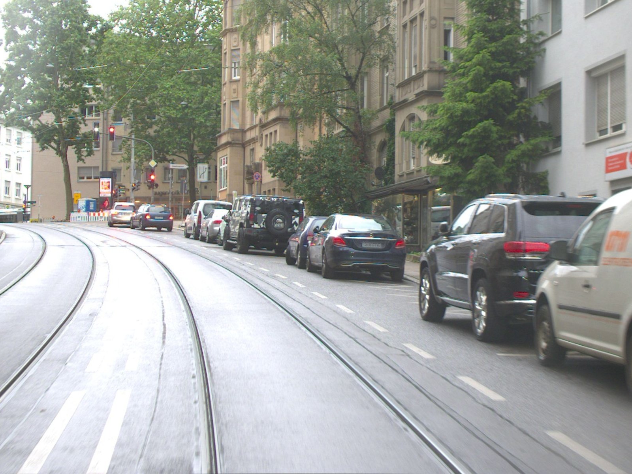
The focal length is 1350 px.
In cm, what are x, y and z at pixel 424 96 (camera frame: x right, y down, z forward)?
(389, -500, 4872)

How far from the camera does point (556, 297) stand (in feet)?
44.7

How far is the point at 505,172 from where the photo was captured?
119ft

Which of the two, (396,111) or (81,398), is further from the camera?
(396,111)

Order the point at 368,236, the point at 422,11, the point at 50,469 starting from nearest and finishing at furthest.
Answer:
the point at 50,469 < the point at 368,236 < the point at 422,11

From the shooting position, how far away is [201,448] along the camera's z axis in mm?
8939

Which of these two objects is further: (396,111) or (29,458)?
(396,111)

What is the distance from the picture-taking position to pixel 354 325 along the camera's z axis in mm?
18138

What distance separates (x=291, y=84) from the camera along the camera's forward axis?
51.7 m

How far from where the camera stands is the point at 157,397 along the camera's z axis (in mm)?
11291

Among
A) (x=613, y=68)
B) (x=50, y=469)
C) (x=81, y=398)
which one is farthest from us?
(x=613, y=68)

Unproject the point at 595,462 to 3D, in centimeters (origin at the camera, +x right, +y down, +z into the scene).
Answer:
(178, 142, 864)

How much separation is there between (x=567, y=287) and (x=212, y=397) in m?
4.15

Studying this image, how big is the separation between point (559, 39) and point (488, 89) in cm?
237

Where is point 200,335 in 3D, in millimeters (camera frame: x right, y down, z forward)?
(-1439, 1216, 16762)

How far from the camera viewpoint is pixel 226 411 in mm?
10525

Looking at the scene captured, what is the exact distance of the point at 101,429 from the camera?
970cm

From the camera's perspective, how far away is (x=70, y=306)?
2145 centimetres

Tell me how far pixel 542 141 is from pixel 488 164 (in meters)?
1.98

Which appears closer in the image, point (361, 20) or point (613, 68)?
point (613, 68)

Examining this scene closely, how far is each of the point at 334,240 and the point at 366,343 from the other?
13.5 metres

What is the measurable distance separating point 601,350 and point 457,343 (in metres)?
3.96

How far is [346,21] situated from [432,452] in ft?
180
